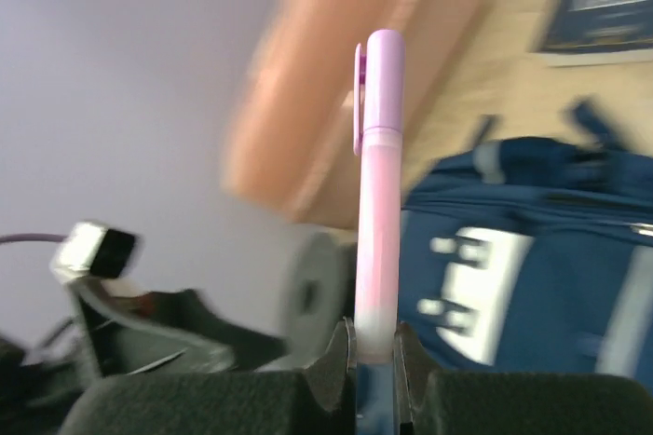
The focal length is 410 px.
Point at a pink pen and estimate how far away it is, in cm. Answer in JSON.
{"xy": [380, 135], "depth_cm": 13.9}
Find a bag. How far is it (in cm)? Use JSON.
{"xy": [586, 255], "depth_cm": 25.0}
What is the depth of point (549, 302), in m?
0.26
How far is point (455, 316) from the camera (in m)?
0.34
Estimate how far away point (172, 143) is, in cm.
66.8
